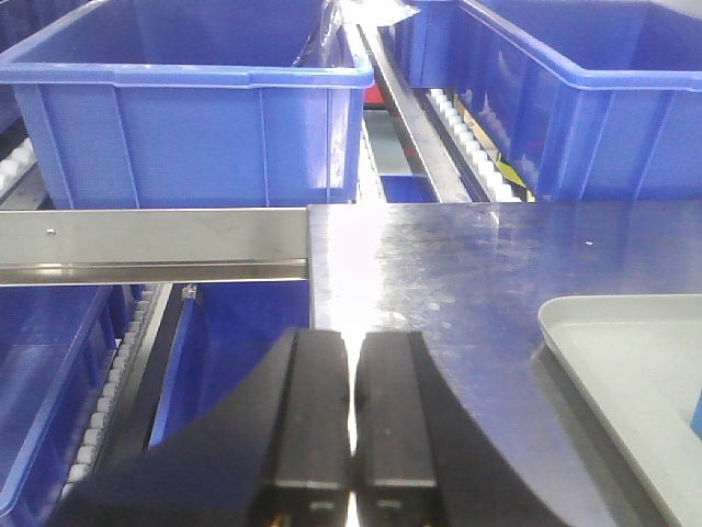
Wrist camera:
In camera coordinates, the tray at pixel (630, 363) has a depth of 345 millimetres.
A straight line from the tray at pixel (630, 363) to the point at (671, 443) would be 63 millimetres long.
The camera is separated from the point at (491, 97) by 733 millimetres.
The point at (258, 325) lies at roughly 1265 millimetres from the camera.
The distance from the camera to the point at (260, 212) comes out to 586 millimetres.
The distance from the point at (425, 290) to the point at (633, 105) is 295 millimetres.
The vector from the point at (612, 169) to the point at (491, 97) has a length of 215 millimetres.
